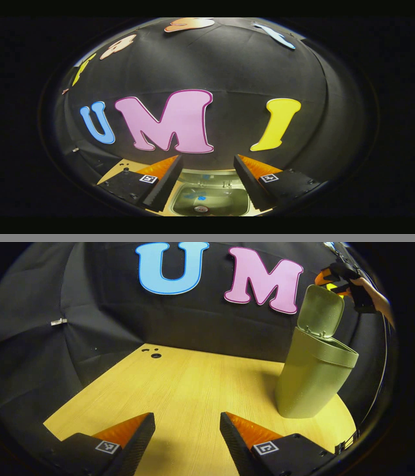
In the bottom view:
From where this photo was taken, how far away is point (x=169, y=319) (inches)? 24.7
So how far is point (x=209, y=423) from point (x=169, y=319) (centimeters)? 54.0
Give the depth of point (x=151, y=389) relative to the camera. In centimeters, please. 44.9
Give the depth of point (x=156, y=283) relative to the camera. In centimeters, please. 50.2
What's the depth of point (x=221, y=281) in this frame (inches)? 19.6
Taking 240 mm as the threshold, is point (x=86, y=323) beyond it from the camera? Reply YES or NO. YES
